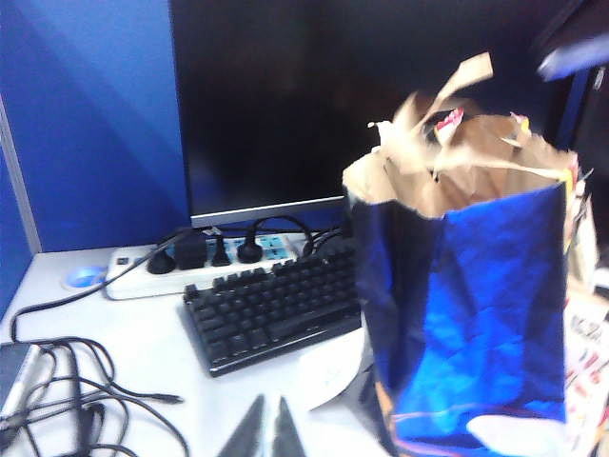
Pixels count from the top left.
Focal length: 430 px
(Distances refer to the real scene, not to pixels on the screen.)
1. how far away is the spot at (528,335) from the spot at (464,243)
0.074 metres
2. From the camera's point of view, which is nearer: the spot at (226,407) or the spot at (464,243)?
the spot at (464,243)
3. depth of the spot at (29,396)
0.435 metres
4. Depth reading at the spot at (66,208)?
0.696 metres
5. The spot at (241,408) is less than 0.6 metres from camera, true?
yes
